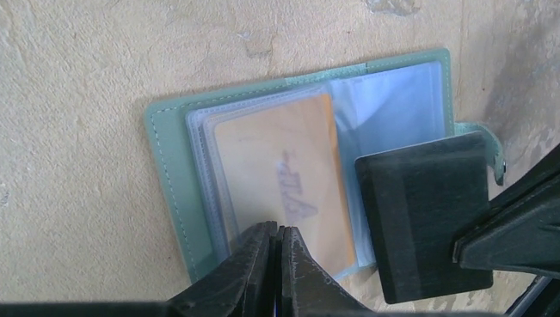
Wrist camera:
Operator: From this vantage point, how far off is the point at (70, 34)?
Robot: 12.5cm
Operator: Calculate the distance from the point at (122, 270) to the point at (70, 34).
Robot: 8.5cm
Operator: Who's closer to the camera, the point at (122, 270) or the point at (496, 9)?
Robot: The point at (122, 270)
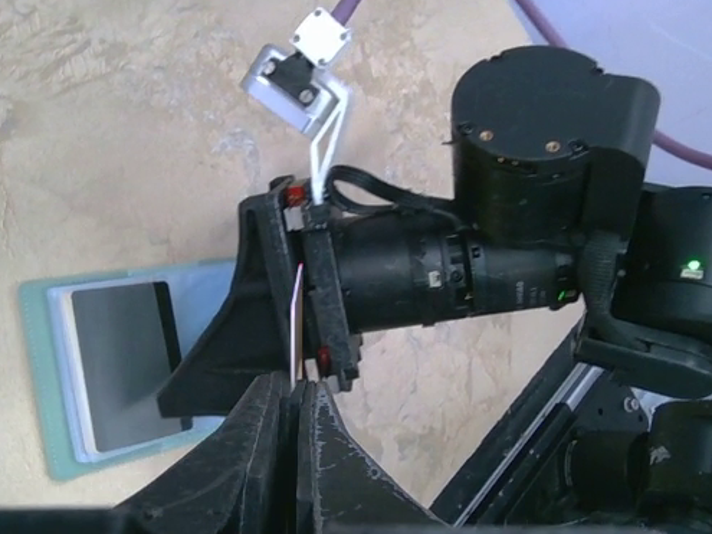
Operator: From this vantage point, how far off is the point at (409, 442)?
Robot: 44.2cm
Operator: Calculate the distance from the point at (586, 95) to the point at (370, 467).
Robot: 17.3cm
Operator: Who's closer to the camera, the point at (294, 409) or the point at (586, 95)?
Robot: The point at (294, 409)
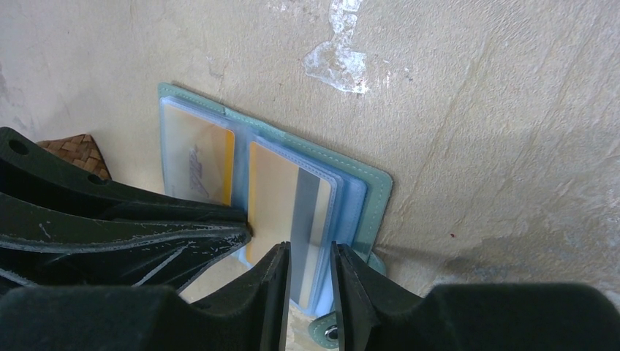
Operator: From this vantage point, how far off is the point at (433, 29)?
Robot: 11.2cm
Operator: Calculate the distance from the point at (586, 23) to the point at (164, 25).
Robot: 20.3cm
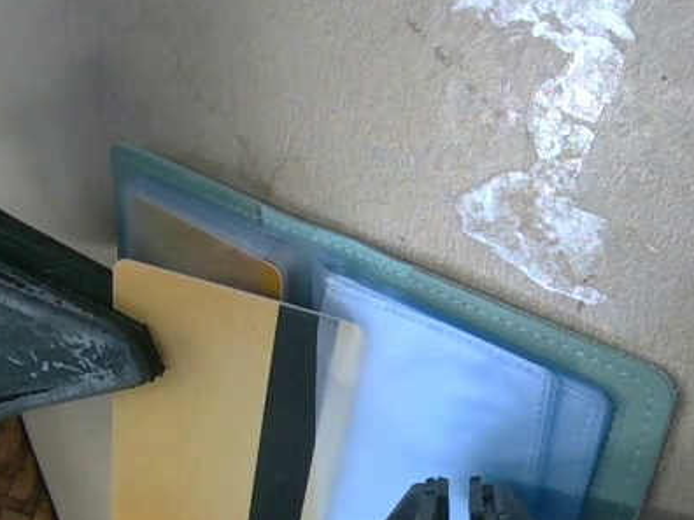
Operator: From this vantage point, how far off is the point at (572, 27)?
Robot: 12.3cm
Operator: Calculate the distance from the point at (76, 13) to the point at (575, 209).
Robot: 15.8cm
